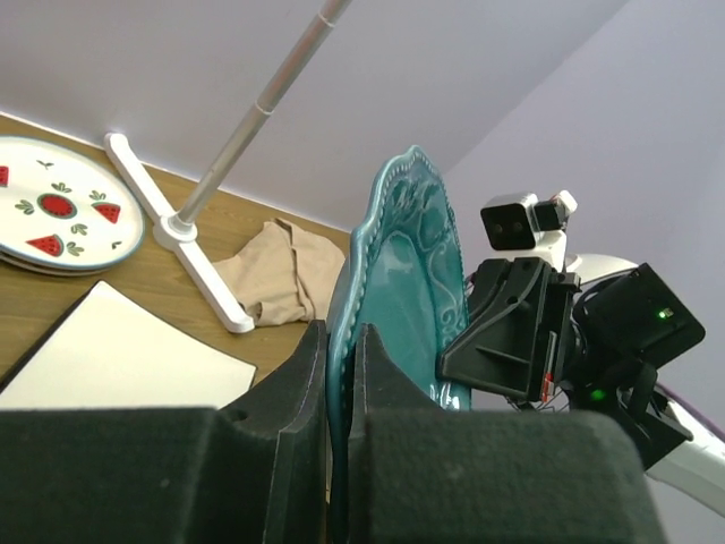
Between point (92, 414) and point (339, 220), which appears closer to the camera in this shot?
point (92, 414)

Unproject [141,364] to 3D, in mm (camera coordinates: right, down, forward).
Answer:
(-243, 94, 476)

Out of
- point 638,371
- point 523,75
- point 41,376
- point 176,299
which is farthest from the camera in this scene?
point 523,75

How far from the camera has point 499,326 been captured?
0.974 feet

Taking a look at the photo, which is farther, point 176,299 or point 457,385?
point 176,299

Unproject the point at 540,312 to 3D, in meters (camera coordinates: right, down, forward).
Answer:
(0.122, 0.024, 0.308)

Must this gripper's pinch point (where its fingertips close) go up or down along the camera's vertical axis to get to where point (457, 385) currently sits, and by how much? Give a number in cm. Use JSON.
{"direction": "down", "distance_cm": 4.8}

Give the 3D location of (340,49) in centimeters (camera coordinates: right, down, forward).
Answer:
(-4.0, -36.7, 71.0)

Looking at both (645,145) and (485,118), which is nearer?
(645,145)

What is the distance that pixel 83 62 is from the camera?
0.584 metres

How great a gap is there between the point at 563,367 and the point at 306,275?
0.518m

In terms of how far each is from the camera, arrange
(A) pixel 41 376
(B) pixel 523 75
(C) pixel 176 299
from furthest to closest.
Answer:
1. (B) pixel 523 75
2. (C) pixel 176 299
3. (A) pixel 41 376

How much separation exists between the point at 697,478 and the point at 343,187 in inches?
30.44

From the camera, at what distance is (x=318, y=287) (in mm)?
795

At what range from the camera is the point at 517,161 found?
3.145 ft

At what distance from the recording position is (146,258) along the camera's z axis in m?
0.604

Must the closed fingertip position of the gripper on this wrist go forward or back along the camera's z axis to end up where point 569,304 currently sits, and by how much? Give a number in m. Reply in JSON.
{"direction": "forward", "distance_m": 0.165}

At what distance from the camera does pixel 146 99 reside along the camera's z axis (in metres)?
0.654

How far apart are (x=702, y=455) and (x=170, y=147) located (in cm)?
79.5

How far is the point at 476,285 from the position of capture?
0.336m

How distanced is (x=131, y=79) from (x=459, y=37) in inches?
21.30

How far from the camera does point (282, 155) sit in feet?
2.741

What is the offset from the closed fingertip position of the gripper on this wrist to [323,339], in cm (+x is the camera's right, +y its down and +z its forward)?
(-0.5, -0.1, -2.4)

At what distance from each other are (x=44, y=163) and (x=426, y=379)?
1.904 feet

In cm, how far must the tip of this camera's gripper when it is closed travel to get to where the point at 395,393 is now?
6.5

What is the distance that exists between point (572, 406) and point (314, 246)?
55.7 centimetres

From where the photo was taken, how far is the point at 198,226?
0.723 metres
